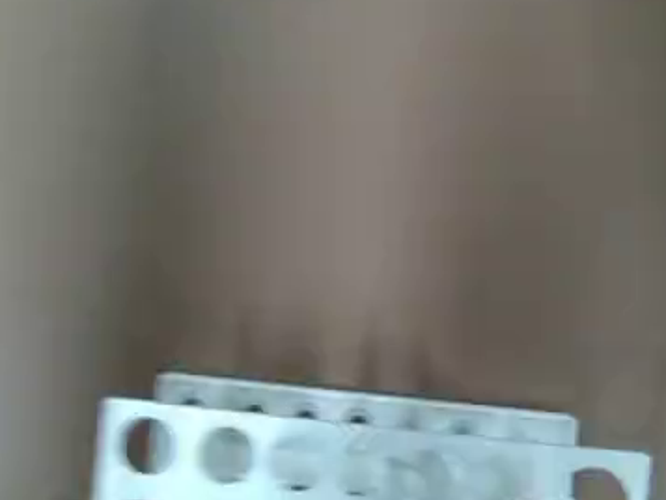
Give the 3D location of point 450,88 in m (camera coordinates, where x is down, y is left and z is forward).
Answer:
(-0.087, -0.064, 0.396)

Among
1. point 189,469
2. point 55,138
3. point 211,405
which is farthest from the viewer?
point 55,138

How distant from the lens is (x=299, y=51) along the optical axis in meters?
0.40

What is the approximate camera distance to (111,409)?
0.947ft

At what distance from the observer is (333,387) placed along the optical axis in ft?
1.26

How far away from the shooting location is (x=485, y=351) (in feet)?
1.27

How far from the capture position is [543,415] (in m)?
0.38

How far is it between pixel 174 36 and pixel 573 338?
10.67 inches

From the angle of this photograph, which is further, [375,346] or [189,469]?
[375,346]

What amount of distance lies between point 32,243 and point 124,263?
51 mm

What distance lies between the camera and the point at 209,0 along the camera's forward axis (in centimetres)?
39.8

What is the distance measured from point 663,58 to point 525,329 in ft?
0.55

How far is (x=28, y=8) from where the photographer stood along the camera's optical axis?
0.40 m

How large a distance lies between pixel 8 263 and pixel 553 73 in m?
0.31

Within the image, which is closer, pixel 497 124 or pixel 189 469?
pixel 189 469

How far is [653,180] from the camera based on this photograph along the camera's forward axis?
0.39 m

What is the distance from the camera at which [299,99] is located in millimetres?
395

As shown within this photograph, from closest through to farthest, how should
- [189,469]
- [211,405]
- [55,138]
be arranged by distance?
1. [189,469]
2. [211,405]
3. [55,138]

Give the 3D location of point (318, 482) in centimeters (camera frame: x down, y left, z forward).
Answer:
(9.4, 0.6, 28.8)

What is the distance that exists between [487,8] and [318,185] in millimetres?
134

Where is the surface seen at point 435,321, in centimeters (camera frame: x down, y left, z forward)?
(3.9, -5.5, 38.9)

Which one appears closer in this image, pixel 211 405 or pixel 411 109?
pixel 211 405

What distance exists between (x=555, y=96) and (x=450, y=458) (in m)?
0.21
